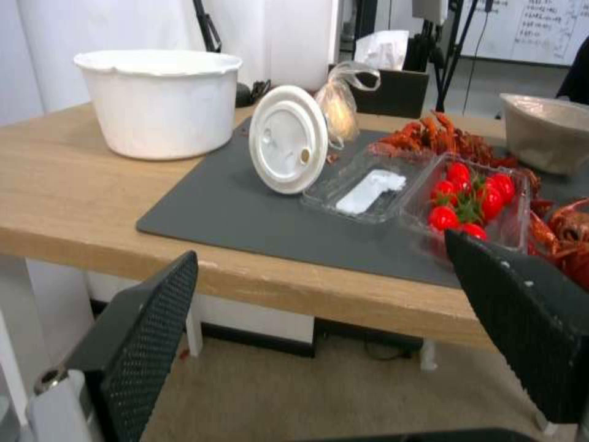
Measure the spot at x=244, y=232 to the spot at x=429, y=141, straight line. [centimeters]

Looks like 33.5 cm.

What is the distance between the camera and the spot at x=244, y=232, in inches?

The spot at x=244, y=232 sits about 11.3 in away.

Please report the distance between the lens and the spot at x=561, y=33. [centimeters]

223.0 cm from the camera.

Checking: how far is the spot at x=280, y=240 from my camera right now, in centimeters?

28.0 cm or so.

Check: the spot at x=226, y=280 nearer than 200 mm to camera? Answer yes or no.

no

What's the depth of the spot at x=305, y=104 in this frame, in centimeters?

It's about 31.7 cm away.

